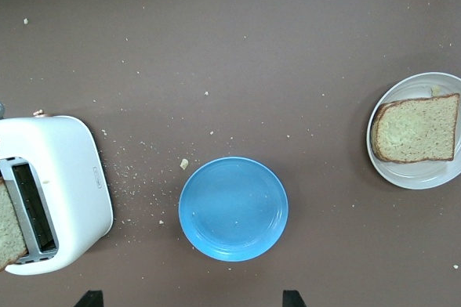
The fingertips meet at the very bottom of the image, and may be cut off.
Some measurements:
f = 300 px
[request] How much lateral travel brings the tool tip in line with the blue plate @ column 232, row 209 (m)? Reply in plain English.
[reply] About 0.045 metres to the right, I think.
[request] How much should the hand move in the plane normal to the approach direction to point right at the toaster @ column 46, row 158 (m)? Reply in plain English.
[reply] Correction is 0.212 metres to the left and 0.072 metres up.
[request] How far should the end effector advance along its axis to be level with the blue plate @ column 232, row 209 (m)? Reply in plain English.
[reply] 0.401 metres in the pointing direction.
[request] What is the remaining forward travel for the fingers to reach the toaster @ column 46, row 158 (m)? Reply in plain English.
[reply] Looks like 0.243 metres.
